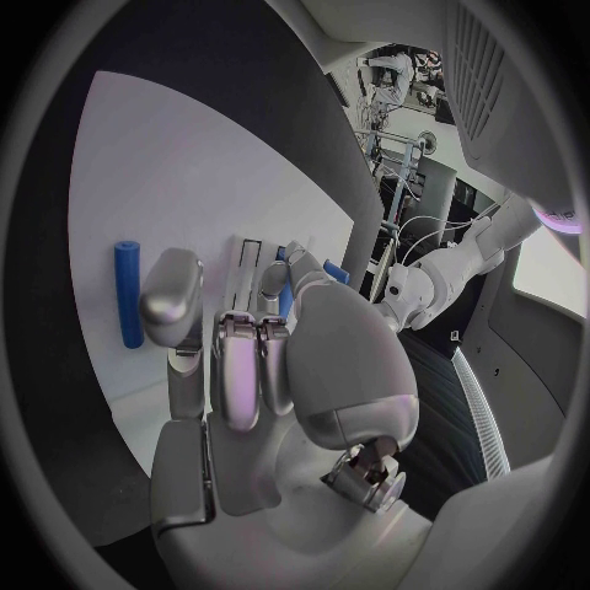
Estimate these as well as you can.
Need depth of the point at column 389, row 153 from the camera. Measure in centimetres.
The point at column 389, row 153 sits about 189.4 cm away.
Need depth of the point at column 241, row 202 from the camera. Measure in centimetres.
The point at column 241, row 202 sits about 12.2 cm away.
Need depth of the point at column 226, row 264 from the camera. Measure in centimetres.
The point at column 226, row 264 sits about 13.2 cm away.
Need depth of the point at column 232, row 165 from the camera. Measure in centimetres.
The point at column 232, row 165 sits about 10.4 cm away.
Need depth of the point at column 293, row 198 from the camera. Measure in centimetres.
The point at column 293, row 198 sits about 16.6 cm away.
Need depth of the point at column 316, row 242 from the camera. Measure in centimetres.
The point at column 316, row 242 sits about 23.2 cm away.
